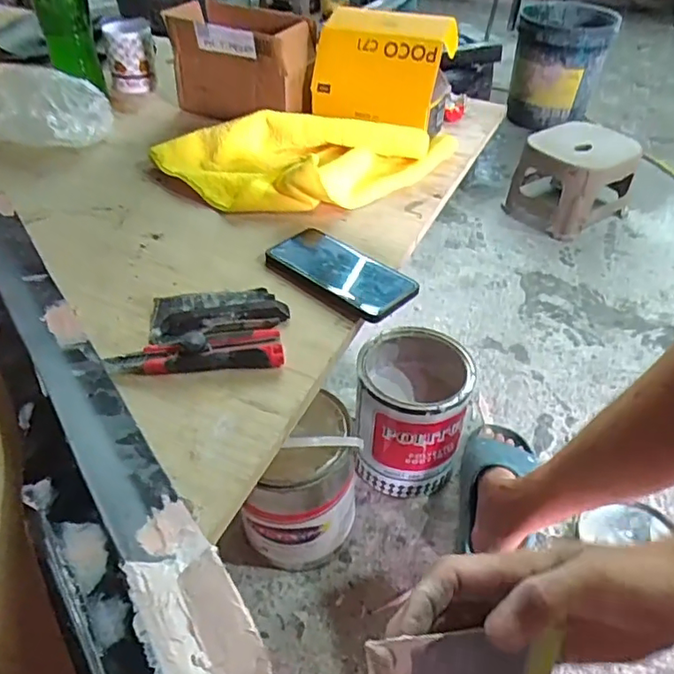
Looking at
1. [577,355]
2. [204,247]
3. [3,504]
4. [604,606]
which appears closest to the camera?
[604,606]

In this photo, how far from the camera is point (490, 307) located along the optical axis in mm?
1228

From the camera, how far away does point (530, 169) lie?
1.503 metres

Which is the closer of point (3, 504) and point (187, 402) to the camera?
point (3, 504)

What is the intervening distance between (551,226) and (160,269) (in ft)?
3.585

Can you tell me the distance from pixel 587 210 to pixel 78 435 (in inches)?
51.88

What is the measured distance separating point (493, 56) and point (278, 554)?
148.7 cm

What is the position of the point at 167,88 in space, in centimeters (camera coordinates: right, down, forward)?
(-34.7, -50.9, 117.5)

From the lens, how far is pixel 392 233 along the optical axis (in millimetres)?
697

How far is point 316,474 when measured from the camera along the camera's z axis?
2.187 feet

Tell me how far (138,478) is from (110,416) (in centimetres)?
6.9

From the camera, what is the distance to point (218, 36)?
84.5 cm

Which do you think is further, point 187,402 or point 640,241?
point 640,241

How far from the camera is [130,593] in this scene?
33.9cm

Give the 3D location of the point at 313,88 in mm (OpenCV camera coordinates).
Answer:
(-36, -383, 881)

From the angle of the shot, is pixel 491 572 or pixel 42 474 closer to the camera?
pixel 491 572

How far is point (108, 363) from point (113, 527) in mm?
176

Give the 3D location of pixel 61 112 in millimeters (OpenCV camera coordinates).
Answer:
(-402, -327, 835)

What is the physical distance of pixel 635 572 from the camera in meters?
0.272

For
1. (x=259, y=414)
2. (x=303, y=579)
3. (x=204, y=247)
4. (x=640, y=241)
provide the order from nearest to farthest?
(x=259, y=414)
(x=204, y=247)
(x=303, y=579)
(x=640, y=241)

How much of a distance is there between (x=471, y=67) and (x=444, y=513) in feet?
4.140

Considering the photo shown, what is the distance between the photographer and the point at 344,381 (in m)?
1.051

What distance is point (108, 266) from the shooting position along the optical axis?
2.055 ft
